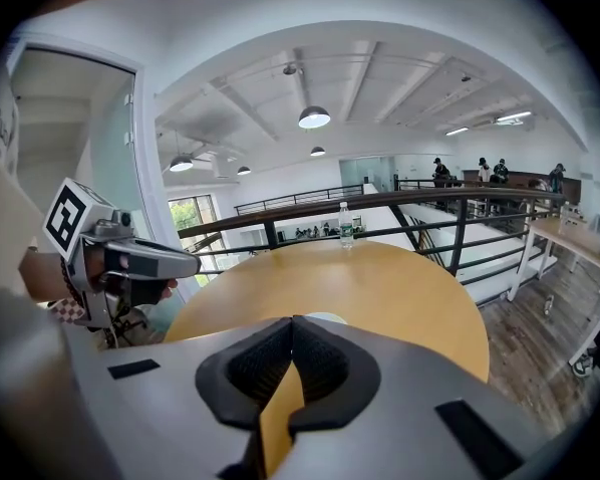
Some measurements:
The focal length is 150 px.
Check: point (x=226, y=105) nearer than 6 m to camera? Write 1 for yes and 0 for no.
1
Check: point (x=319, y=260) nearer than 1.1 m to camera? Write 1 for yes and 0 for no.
1
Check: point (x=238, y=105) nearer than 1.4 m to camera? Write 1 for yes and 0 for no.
0
